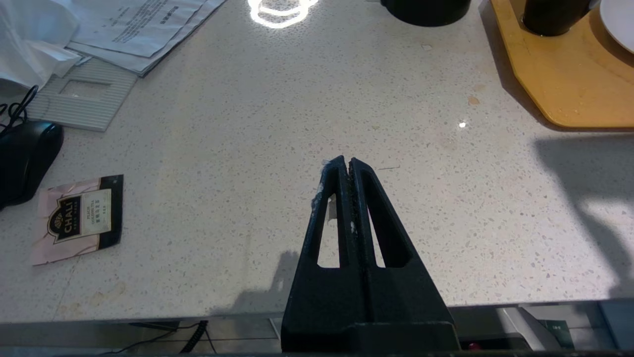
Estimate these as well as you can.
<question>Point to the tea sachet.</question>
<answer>(79, 218)</answer>
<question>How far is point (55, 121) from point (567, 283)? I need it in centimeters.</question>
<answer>~65.0 cm</answer>
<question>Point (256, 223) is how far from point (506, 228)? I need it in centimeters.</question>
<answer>~26.9 cm</answer>
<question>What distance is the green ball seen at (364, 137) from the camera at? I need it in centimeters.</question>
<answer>not found</answer>
